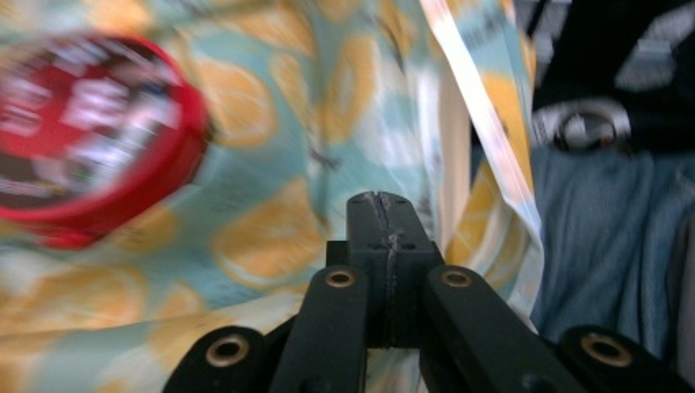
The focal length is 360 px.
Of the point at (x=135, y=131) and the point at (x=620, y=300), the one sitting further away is the point at (x=620, y=300).
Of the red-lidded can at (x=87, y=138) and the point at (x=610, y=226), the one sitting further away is the point at (x=610, y=226).
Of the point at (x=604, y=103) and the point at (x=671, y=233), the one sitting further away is the point at (x=604, y=103).
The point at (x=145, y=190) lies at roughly 94mm from the camera.
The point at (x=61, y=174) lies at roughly 88mm from the camera.
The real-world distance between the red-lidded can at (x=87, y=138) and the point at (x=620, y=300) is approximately 246mm.
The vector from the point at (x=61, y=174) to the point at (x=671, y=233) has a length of 269mm.
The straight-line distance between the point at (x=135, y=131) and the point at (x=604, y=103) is 338mm.
